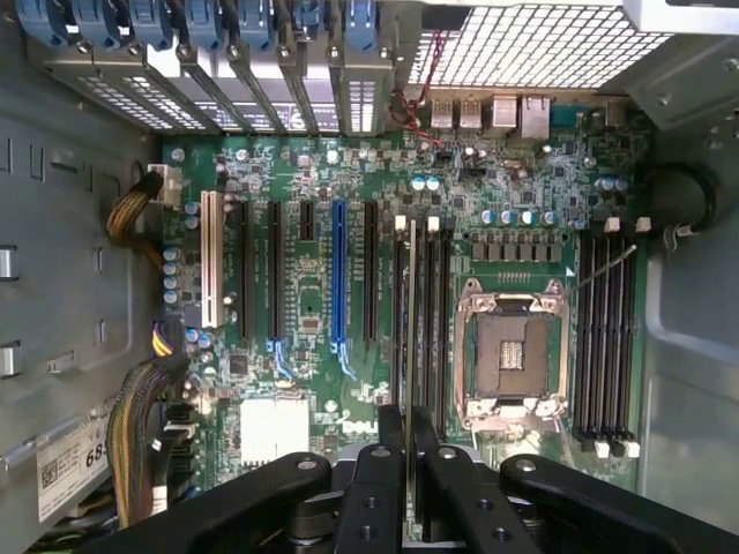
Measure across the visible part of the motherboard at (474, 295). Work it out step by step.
True size ≈ 31.7 cm
Endpoints: (164, 297), (644, 295)
Size in the image = √((644 - 164)² + (297 - 295)²) = 480 px
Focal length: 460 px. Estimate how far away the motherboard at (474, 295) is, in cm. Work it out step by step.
Distance from the camera = focal length · true size / size in the image = 460 · 31.7 / 480 = 30.4 cm
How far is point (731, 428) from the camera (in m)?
0.235
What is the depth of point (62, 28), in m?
0.174
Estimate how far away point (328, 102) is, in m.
0.234
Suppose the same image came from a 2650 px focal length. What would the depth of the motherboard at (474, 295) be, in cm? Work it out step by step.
Distance from the camera = focal length · true size / size in the image = 2650 · 31.7 / 480 = 175.0 cm
